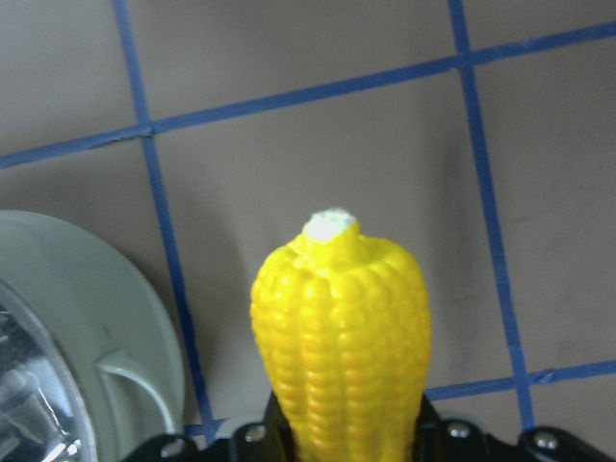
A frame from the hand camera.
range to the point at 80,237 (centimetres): 30.0
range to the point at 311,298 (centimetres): 10.4
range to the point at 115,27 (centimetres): 32.4
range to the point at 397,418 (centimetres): 11.4
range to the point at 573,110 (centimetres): 30.6
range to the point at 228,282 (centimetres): 33.8
